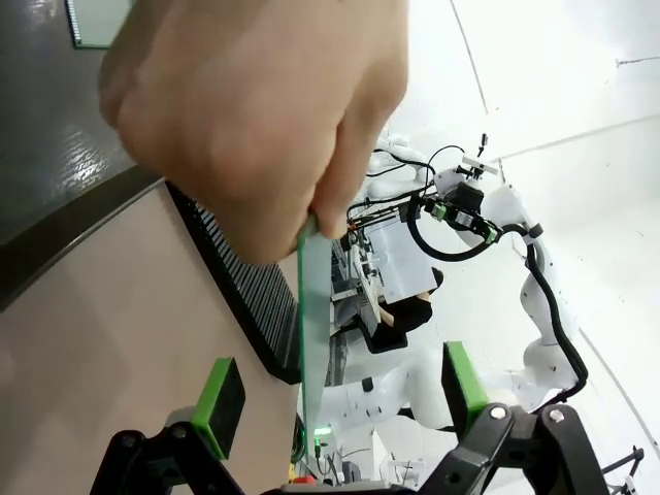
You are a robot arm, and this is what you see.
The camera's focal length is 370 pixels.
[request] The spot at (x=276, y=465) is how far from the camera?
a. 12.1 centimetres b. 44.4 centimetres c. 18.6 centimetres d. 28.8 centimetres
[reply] b
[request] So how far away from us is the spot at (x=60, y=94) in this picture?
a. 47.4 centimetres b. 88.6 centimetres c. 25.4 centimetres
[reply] c
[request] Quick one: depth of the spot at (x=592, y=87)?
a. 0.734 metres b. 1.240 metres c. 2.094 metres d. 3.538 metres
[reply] d
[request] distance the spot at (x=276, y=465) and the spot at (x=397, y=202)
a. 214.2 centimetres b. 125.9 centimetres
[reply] a
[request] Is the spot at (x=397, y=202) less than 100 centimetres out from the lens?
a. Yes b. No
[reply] b
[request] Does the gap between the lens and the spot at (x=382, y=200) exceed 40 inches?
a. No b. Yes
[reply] b
